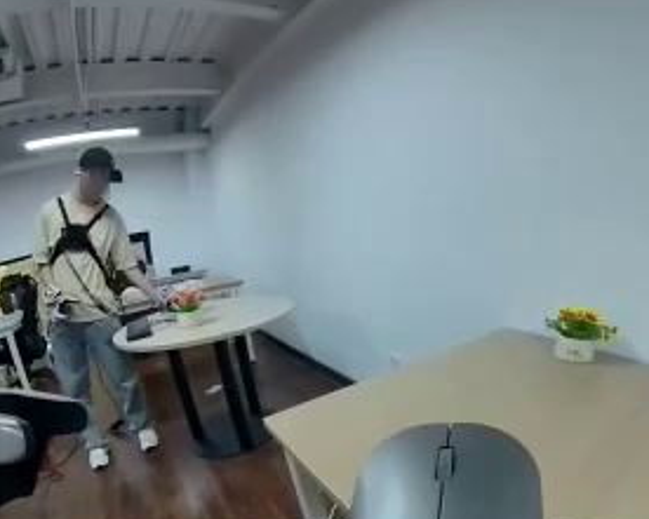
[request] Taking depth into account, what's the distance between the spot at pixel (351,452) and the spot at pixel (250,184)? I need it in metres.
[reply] 3.265 meters.
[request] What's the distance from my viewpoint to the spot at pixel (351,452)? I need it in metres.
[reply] 0.624 meters.
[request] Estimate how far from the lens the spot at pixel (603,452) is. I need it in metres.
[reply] 0.445 meters.
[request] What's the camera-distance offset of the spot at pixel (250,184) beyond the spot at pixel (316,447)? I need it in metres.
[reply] 2.951 meters.
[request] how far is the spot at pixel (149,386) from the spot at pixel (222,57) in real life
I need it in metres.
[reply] 3.276 meters.
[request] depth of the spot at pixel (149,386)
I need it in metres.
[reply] 3.108 meters.
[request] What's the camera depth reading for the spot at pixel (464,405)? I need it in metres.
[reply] 0.724 meters.
